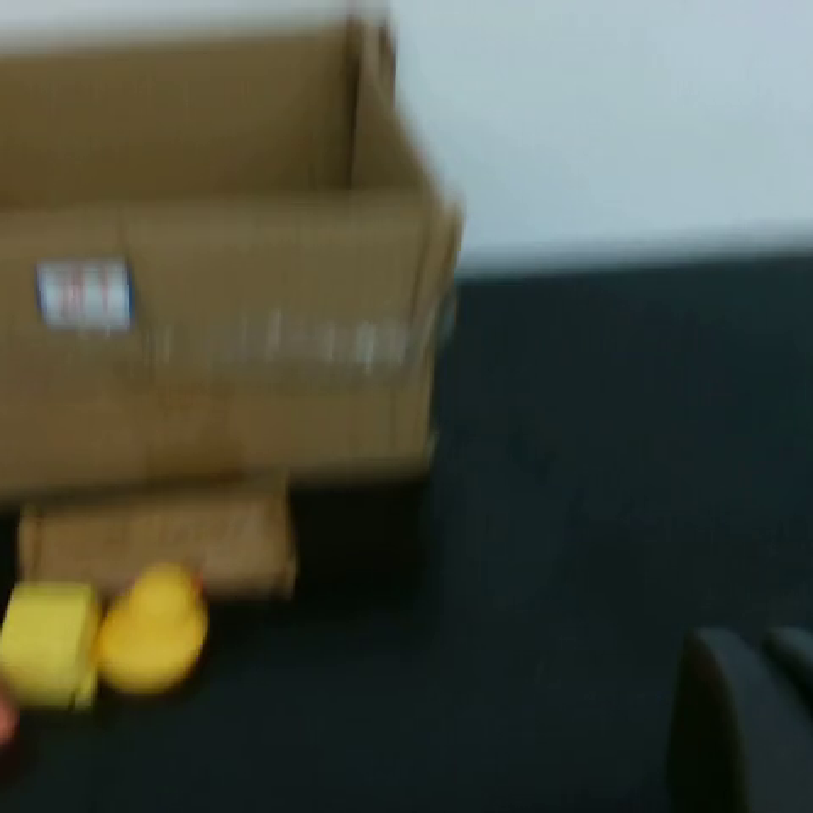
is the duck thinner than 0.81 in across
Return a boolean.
false
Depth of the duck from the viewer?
about 18.2 in
